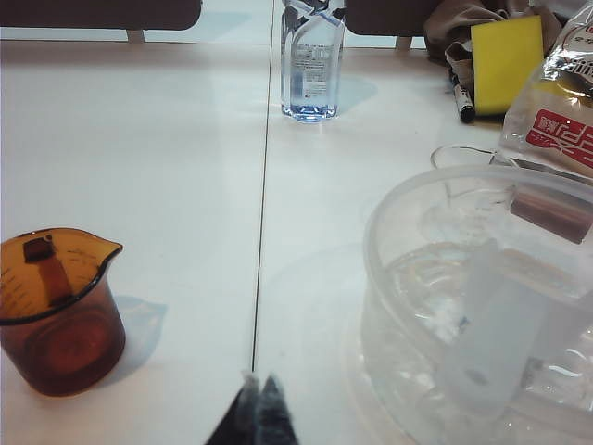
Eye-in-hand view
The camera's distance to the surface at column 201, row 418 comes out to 20 centimetres.
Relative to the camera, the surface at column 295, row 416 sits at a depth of 20 centimetres.
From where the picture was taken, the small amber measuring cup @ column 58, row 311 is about 17 centimetres away.
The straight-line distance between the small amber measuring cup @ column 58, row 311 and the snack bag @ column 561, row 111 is 36 centimetres.
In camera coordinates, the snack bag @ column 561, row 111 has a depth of 33 centimetres.
